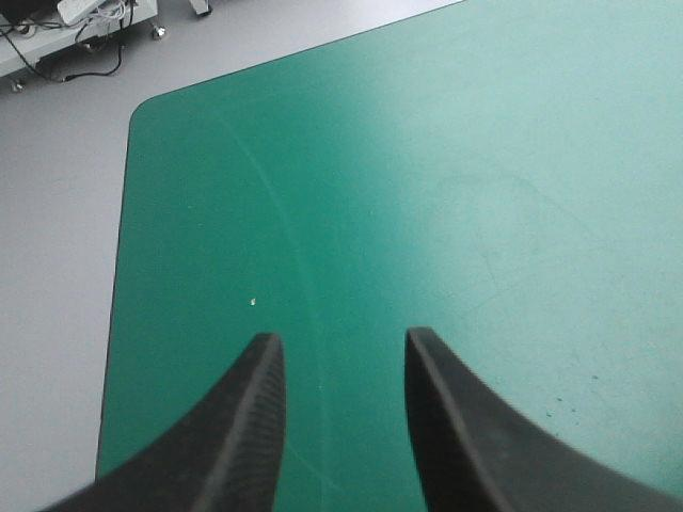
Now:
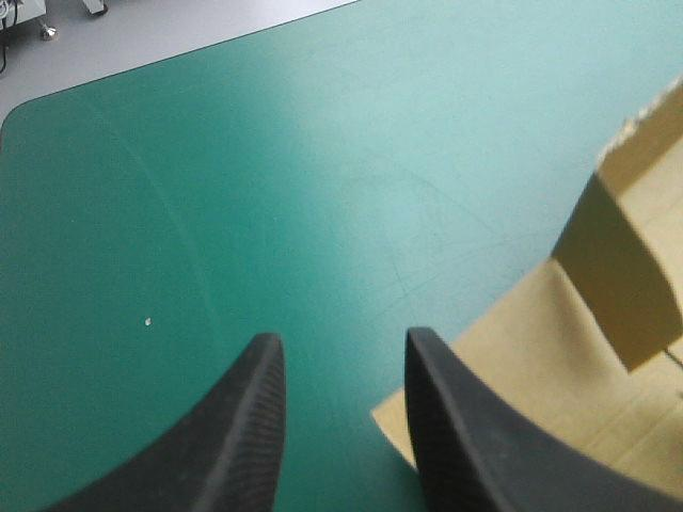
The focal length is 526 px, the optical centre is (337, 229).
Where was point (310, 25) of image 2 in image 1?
[412, 25]
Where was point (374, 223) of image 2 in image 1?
[469, 221]
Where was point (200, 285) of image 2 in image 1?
[300, 271]
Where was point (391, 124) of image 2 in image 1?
[490, 123]
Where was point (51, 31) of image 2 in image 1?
[161, 31]
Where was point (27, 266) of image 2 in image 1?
[150, 245]
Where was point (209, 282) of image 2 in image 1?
[309, 268]
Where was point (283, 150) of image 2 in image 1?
[382, 148]
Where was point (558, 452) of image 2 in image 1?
on the gripper
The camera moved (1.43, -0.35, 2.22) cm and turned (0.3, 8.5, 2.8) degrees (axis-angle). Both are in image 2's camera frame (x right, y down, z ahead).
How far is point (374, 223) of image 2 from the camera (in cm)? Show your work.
Same point in image 1: (469, 221)
Lens distortion: small
Corrected for the turn = (469, 221) rotated by (-0.3, -8.5, -2.8) degrees = (388, 220)
Parallax in x = 388 - 374 = 14 px
Pixels from centre = 388 - 337 = 51 px
Depth = (focal length × move right - pixels from centre × move ahead) / parallax = (526 × 1.43 - 51 × 2.22) / 14 = (752.18 - 113.22) / 14 = 638.96 / 14 = 45.6 cm
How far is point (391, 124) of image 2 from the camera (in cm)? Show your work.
Same point in image 1: (490, 123)
Lens distortion: small
Corrected for the turn = (490, 123) rotated by (-0.3, -8.5, -2.8) degrees = (403, 124)
Parallax in x = 403 - 391 = 12 px
Pixels from centre = 403 - 337 = 66 px
Depth = (focal length × move right - pixels from centre × move ahead) / parallax = (526 × 1.43 - 66 × 2.22) / 12 = (752.18 - 146.52) / 12 = 605.66 / 12 = 50.5 cm
